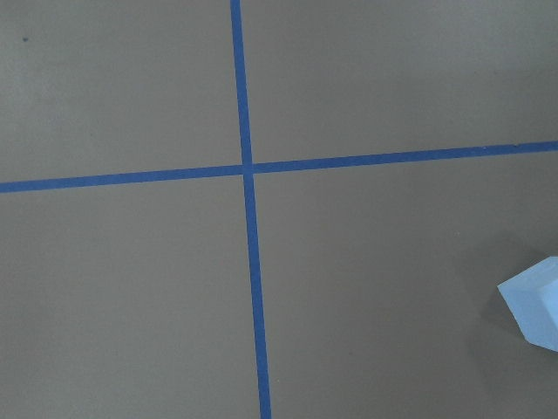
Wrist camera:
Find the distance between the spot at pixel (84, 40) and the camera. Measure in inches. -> Maybe 16.2 inches.
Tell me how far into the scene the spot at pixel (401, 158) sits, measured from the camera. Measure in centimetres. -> About 40.3 centimetres.
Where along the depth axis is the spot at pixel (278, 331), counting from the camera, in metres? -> The spot at pixel (278, 331) sits about 0.386 metres away.
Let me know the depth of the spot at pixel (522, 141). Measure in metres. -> The depth is 0.405 metres.
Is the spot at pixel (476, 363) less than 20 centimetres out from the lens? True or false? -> False.
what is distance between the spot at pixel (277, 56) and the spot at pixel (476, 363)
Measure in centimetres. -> It comes to 35.8 centimetres.
